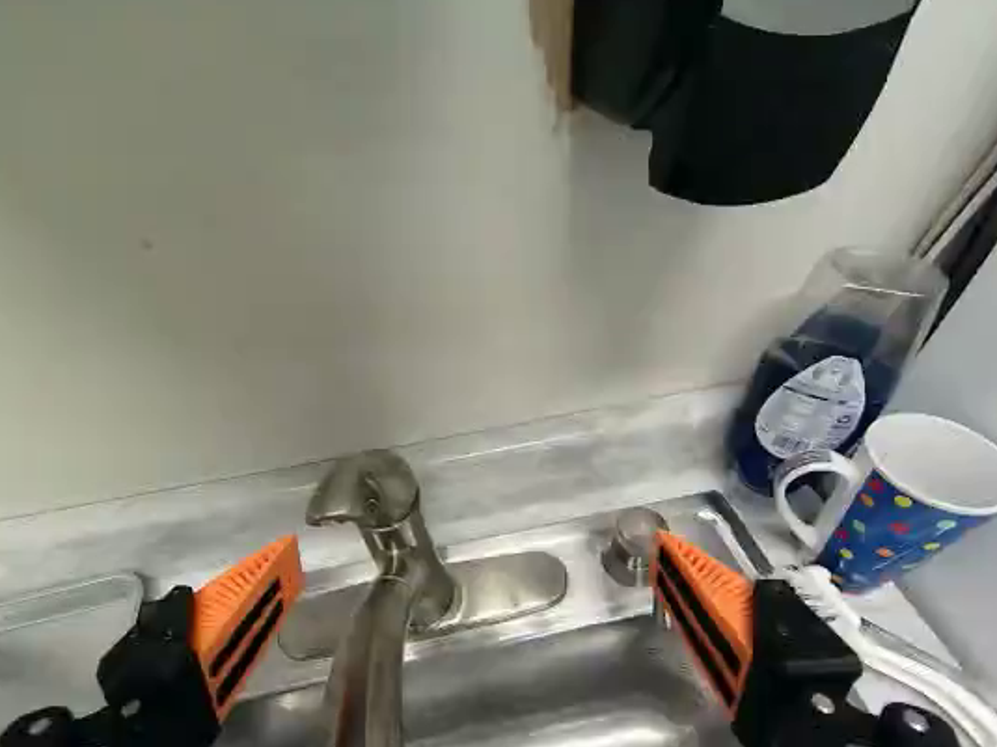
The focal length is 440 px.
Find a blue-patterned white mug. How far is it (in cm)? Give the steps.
Location: (925, 479)
Edges: (865, 435), (936, 553)
Apparent size = √((936 - 865)² + (553 - 435)²) = 138 px
Actual size ≈ 9.5 cm
Depth = focal length × actual size / apparent size = 440 × 9.5 / 138 = 30.3 cm
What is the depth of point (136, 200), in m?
0.236
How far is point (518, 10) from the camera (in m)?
0.207
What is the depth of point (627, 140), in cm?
25.7
